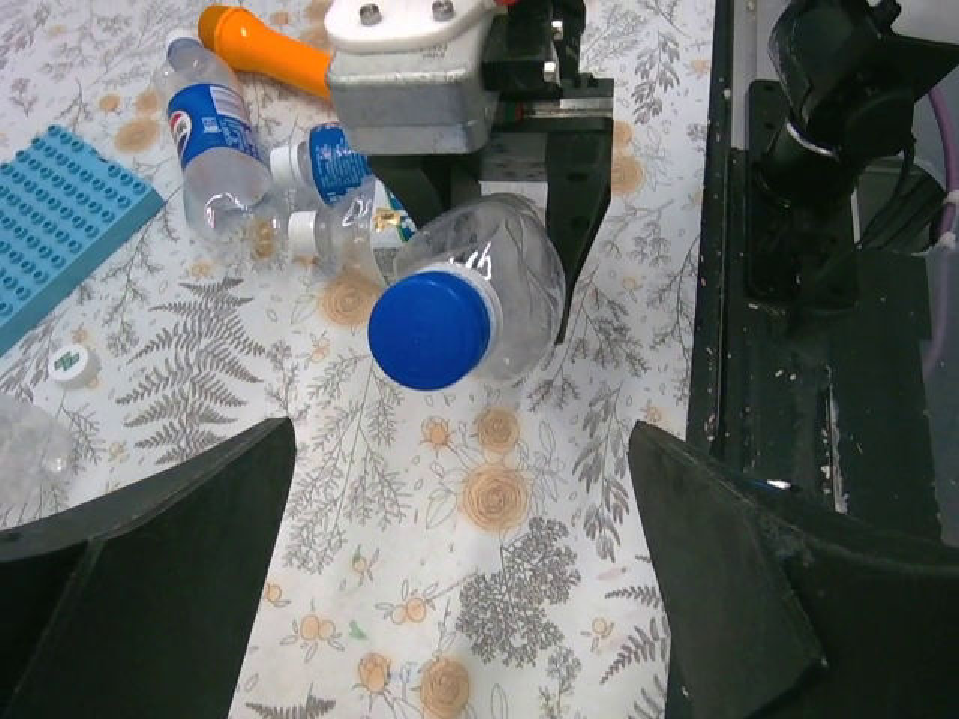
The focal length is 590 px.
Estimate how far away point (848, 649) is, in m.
0.063
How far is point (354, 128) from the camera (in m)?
0.161
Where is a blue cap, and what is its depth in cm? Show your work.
Pixel: (430, 322)
Edges: (375, 357), (484, 303)
Size in pixels = sqrt((484 - 375)^2 + (357 - 303)^2) = 122 px
Physical size ≈ 3.1 cm
Depth = focal length * physical size / size in pixels = 590 * 3.1 / 122 = 15.0 cm
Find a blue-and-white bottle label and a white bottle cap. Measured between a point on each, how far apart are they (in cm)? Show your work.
Blue-and-white bottle label: pixel (207, 116), depth ≈ 41.8 cm
White bottle cap: pixel (75, 366), depth ≈ 39.8 cm
Offset across the image ≈ 19.7 cm
Depth offset = 41.8 - 39.8 = 2.0 cm
Total distance = sqrt(offset across the image^2 + depth offset^2) = sqrt(19.7^2 + 2.0^2) = 19.8 cm
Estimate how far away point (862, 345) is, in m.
0.376
